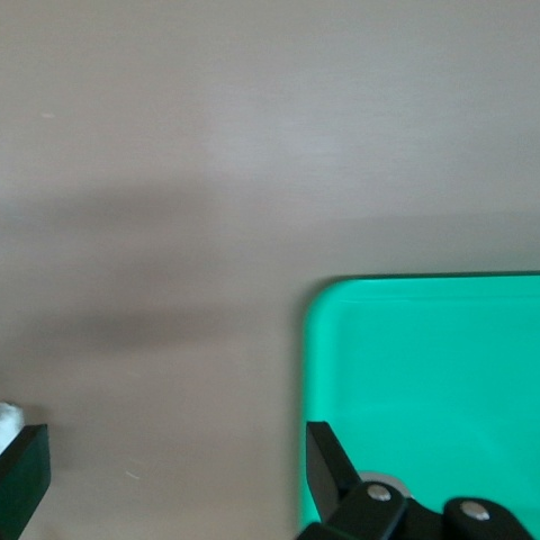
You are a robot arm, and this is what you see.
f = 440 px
**Quick sanity check: is the tray @ (451, 381) closer than 16 cm to the end effector tips?**
no

